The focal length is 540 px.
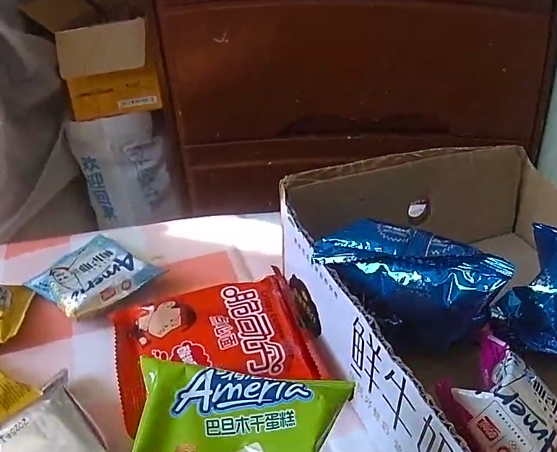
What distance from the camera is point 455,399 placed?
0.701 feet

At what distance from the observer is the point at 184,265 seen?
36.8 centimetres

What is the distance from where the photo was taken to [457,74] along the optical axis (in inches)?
22.55

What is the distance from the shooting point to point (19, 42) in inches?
24.19

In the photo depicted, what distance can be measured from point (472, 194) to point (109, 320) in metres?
0.25

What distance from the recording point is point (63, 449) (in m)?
0.21

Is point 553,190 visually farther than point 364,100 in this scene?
No

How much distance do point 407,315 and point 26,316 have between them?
0.24m

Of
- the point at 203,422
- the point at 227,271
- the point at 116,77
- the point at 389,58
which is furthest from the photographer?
the point at 116,77

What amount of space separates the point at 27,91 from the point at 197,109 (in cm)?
25.7

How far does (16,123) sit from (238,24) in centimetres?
32.7

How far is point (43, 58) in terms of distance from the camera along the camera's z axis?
654 millimetres

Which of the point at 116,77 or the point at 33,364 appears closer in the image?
the point at 33,364

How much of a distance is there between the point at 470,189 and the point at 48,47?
56.9 cm

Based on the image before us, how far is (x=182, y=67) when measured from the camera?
0.56m

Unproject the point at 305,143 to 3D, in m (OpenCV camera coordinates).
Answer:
(0.032, -0.096, 0.619)

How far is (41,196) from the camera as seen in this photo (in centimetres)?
73.2

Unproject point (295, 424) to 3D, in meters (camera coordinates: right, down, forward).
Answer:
(0.005, 0.050, 0.131)

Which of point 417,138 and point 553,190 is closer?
point 553,190

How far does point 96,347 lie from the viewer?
0.30 m

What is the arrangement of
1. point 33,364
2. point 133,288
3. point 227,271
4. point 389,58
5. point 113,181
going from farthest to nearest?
point 113,181 → point 389,58 → point 227,271 → point 133,288 → point 33,364

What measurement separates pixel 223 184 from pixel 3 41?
0.34 meters

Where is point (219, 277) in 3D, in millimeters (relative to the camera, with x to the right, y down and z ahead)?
(-39, 34, 355)
